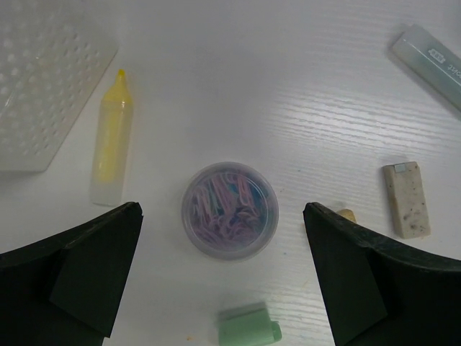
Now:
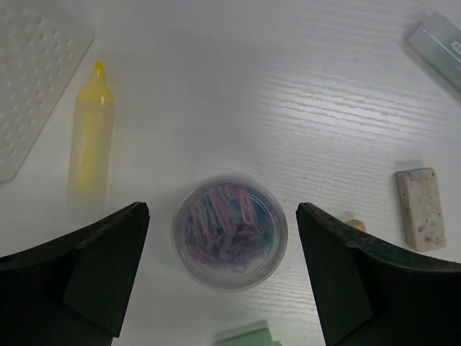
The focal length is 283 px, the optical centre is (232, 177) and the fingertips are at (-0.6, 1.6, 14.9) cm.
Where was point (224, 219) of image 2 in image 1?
[224, 201]
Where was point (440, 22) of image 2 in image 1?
[419, 32]
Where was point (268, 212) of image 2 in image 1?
[263, 196]
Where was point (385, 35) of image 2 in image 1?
[371, 44]
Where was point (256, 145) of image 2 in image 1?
[256, 141]
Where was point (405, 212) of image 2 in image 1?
[391, 202]
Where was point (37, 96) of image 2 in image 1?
[69, 99]
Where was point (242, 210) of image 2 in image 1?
[240, 194]
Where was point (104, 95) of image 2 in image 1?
[125, 98]
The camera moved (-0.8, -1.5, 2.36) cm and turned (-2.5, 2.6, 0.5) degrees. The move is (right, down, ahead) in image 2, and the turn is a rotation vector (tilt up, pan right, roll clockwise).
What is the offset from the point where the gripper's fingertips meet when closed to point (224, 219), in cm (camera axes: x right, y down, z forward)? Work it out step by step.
In image 1: (224, 201)
Lens distortion: small
With the camera's turn undone = (224, 201) rotated by (2.5, -2.6, -0.5) degrees = (211, 189)
Parallax in y = 189 - 219 = -30 px
Pixels from centre = 189 - 177 = 12 px
Depth = (focal length * move down - pixels from centre * move ahead) / parallax = (283 * (-1.5) - 12 * 2.36) / (-30) = (-424.5 - 28.32) / (-30) = -452.82 / (-30) = 15.1 cm
Right of the camera = (x - centre x) * depth / focal length = (224 - 232) * 15.1 / 283 = -0.4 cm
Down from the camera = (y - centre y) * depth / focal length = (219 - 177) * 15.1 / 283 = 2.2 cm
Offset = (right, down, depth) - fingertips = (-0.4, 2.2, 15.1) - (-0.6, 1.6, 14.9) = (0.2, 0.6, 0.2) cm
Between the fingers? yes
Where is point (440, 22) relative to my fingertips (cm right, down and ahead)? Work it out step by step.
In image 1: (419, 32)
Lens distortion: small
With the camera's turn undone = (419, 32) rotated by (2.5, -2.6, -0.5) degrees = (404, 19)
Parallax in x = 404 - 440 = -36 px
Pixels from centre = 404 - 232 = 172 px
Depth = (focal length * move right - pixels from centre * move ahead) / parallax = (283 * (-0.8) - 172 * 2.36) / (-36) = (-226.4 - 405.92) / (-36) = -632.32 / (-36) = 17.6 cm
Right of the camera ≈ 13.1 cm
Down from the camera ≈ -9.7 cm
Offset = (right, down, depth) - fingertips = (13.1, -9.7, 17.6) - (-0.6, 1.6, 14.9) = (13.7, -11.3, 2.7) cm
Between the fingers? no
